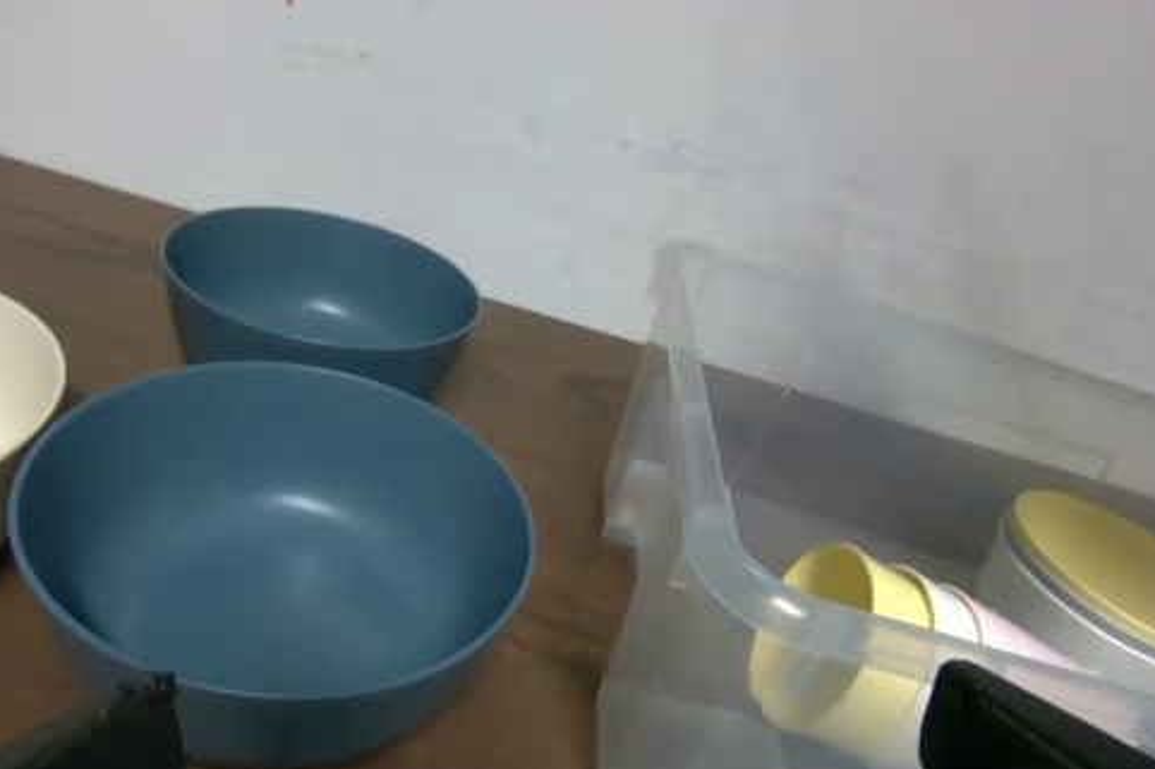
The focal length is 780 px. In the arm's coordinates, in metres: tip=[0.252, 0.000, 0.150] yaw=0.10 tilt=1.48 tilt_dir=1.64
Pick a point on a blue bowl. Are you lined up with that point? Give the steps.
Blue bowl: at (274, 542)
Spot straight below the gripper: below the image
Error right in the image ≈ -0.065 m
Error up in the image ≈ 0.187 m
Image right, in the arm's axes = (cos(yaw), sin(yaw)) = (cos(0.10), sin(0.10)) = (0.995, 0.100)
Image up, in the arm's axes = (-sin(yaw), cos(yaw)) = (-0.100, 0.995)
Move = error right * image right + error up * image up = -0.065 * (0.995, 0.100) + 0.187 * (-0.100, 0.995) = (-0.083, 0.180) m
Target = tip + move = (0.252, 0.000) + (-0.083, 0.180) = (0.169, 0.180) m
Distance to move = sqrt((-0.083)^2 + 0.180^2) = 0.198 m
Lined up (within 0.02 m)? 0.198 >= 0.02, so no
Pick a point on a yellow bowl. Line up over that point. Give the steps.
Yellow bowl: at (844, 703)
Spot straight below the gripper: below the image
Error right in the image ≈ 0.095 m
Error up in the image ≈ 0.062 m
Image right, in the arm's axes = (cos(yaw), sin(yaw)) = (cos(0.10), sin(0.10)) = (0.995, 0.100)
Image up, in the arm's axes = (-sin(yaw), cos(yaw)) = (-0.100, 0.995)
Move = error right * image right + error up * image up = 0.095 * (0.995, 0.100) + 0.062 * (-0.100, 0.995) = (0.088, 0.071) m
Target = tip + move = (0.252, 0.000) + (0.088, 0.071) = (0.340, 0.071) m
Distance to move = sqrt(0.088^2 + 0.071^2) = 0.113 m
Lined up already (within 0.02 m)? 0.113 >= 0.02, so no
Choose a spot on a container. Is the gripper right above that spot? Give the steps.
Container: at (837, 422)
Spot straight below the gripper: below the image
Error right in the image ≈ 0.204 m
Error up in the image ≈ 0.312 m
Image right, in the arm's axes = (cos(yaw), sin(yaw)) = (cos(0.10), sin(0.10)) = (0.995, 0.100)
Image up, in the arm's axes = (-sin(yaw), cos(yaw)) = (-0.100, 0.995)
Move = error right * image right + error up * image up = 0.204 * (0.995, 0.100) + 0.312 * (-0.100, 0.995) = (0.172, 0.331) m
Target = tip + move = (0.252, 0.000) + (0.172, 0.331) = (0.424, 0.331) m
Distance to move = sqrt(0.172^2 + 0.331^2) = 0.373 m
Lined up (within 0.02 m)? 0.373 >= 0.02, so no
